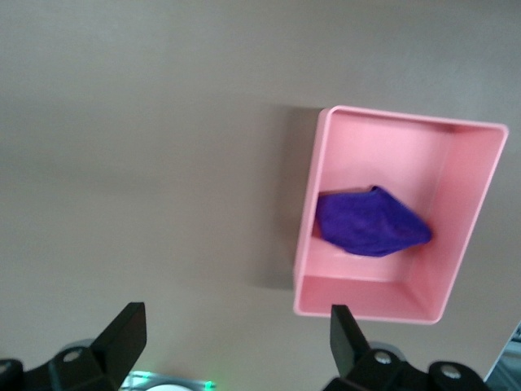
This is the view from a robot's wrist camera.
If this photo were mirrored left to right, would the cloth near (371, 221) end up on the right half?
1: no
2: yes
1

In photo terms, if a rope tied to the cloth near (371, 221) is pulled leftwards, does the cloth near (371, 221) move toward the centre or away from the centre?
1: toward the centre
2: away from the centre
1

Which direction, left or right, would you tug the bin near (391, 289) to get it farther from the middle of the image?
1: right
2: left
1

